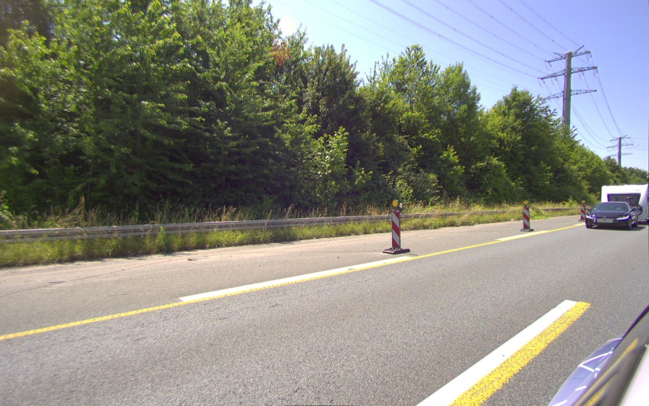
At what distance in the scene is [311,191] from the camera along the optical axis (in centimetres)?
1732

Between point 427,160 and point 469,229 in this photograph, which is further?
point 427,160

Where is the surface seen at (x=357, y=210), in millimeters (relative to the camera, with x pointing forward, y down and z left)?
(18817, 596, -2116)

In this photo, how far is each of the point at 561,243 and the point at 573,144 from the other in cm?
5947

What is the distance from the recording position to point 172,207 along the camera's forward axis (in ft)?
46.5

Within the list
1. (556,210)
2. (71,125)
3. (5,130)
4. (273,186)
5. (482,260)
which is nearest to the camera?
(482,260)

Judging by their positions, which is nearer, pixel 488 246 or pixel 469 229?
pixel 488 246

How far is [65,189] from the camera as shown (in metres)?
12.6

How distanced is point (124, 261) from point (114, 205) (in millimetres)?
6114

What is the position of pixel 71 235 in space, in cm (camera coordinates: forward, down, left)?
(877, 92, 650)

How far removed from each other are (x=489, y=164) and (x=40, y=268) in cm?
3165

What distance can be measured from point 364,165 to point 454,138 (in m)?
16.1

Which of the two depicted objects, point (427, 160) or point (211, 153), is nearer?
point (211, 153)

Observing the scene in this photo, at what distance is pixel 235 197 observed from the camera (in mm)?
15586

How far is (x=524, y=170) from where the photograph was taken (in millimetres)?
43288

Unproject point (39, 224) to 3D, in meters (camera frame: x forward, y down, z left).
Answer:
(9.38, 0.69, 7.85)

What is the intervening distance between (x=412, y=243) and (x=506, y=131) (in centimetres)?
3545

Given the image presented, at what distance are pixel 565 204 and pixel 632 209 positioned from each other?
67.3 feet

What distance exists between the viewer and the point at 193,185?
569 inches

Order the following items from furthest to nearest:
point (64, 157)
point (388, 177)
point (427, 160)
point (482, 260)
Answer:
point (427, 160), point (388, 177), point (64, 157), point (482, 260)

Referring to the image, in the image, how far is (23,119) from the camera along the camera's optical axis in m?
12.5

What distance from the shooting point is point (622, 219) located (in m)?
17.0

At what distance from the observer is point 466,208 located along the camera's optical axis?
73.1 ft
